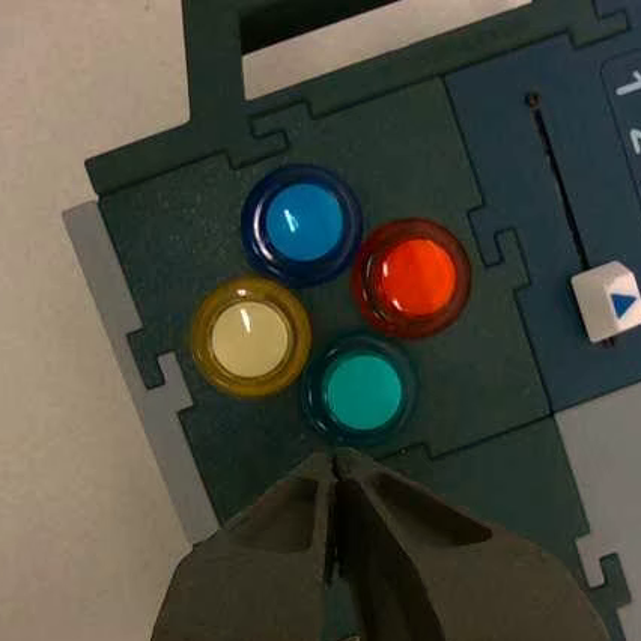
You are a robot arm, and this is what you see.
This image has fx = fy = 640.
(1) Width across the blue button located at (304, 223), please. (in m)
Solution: 0.032 m
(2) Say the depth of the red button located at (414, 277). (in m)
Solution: 0.168 m
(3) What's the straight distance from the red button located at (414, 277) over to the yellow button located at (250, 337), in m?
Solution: 0.046 m
